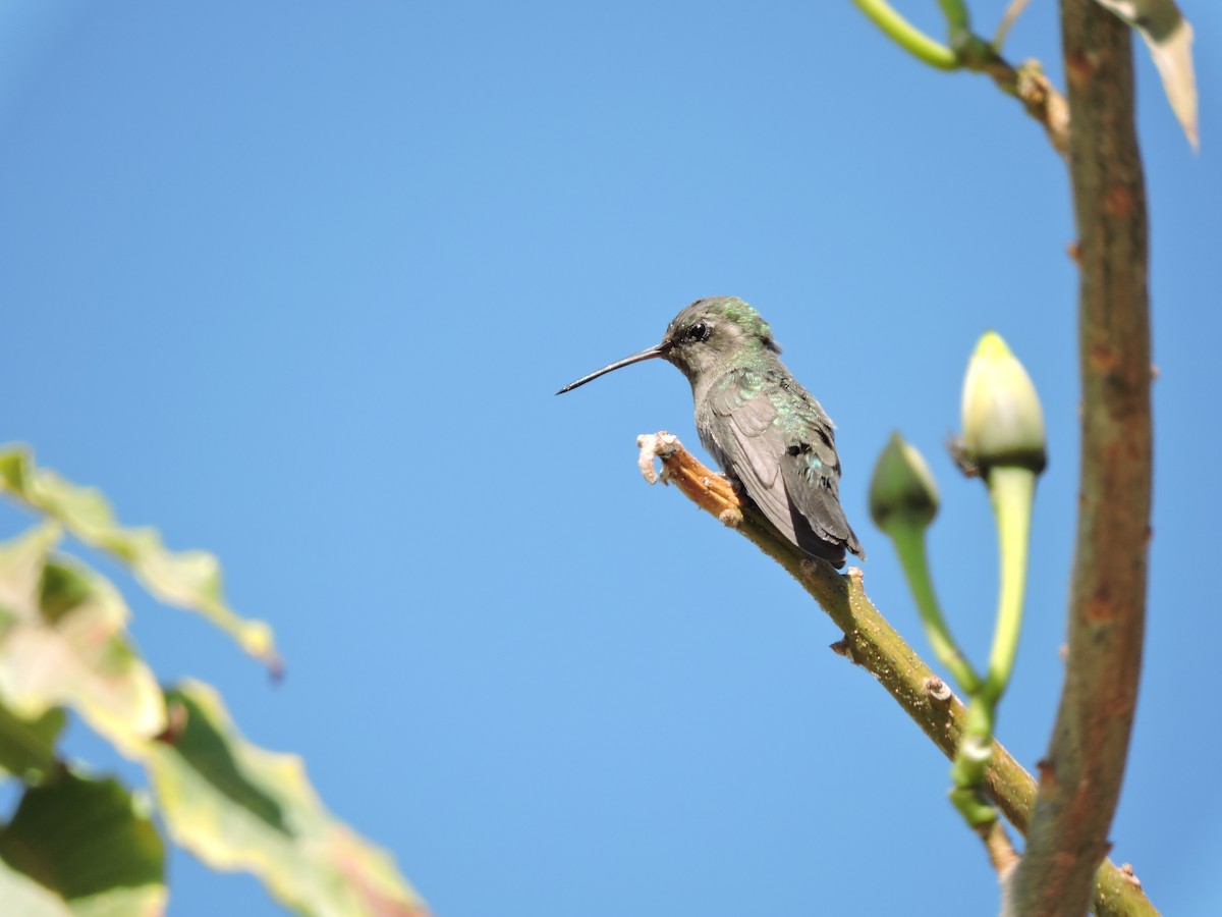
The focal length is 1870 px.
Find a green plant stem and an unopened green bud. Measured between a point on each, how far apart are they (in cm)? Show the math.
Green plant stem: pixel (1010, 569), depth ≈ 43.0 cm
Unopened green bud: pixel (1001, 410), depth ≈ 43.2 cm
Offset in the image plane ≈ 3.7 cm
Depth offset = 43.2 - 43.0 = 0.2 cm
Total distance = sqrt(offset in the image plane^2 + depth offset^2) = sqrt(3.7^2 + 0.2^2) = 3.7 cm
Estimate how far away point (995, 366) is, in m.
0.433
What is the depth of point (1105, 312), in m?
0.417
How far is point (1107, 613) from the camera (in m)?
0.426
